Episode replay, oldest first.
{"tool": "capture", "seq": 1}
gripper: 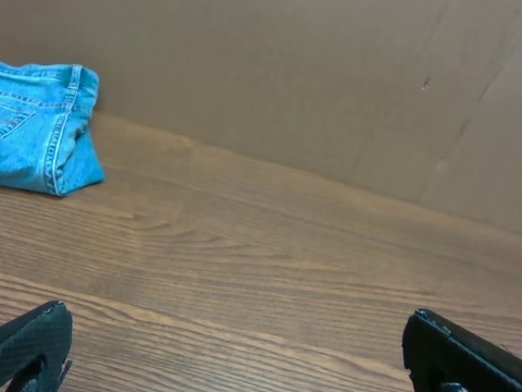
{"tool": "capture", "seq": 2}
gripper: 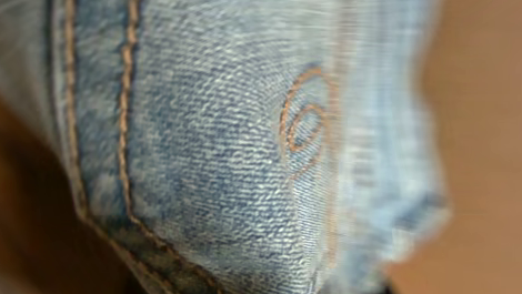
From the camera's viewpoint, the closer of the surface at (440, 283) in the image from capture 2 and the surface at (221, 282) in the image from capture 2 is the surface at (221, 282) in the image from capture 2.
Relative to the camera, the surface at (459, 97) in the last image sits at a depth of 263 mm.
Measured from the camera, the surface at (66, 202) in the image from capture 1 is 366 mm away.
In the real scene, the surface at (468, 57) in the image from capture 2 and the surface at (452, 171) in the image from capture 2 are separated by 87 mm, point to point.
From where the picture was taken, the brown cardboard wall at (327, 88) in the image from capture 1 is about 577 mm away.
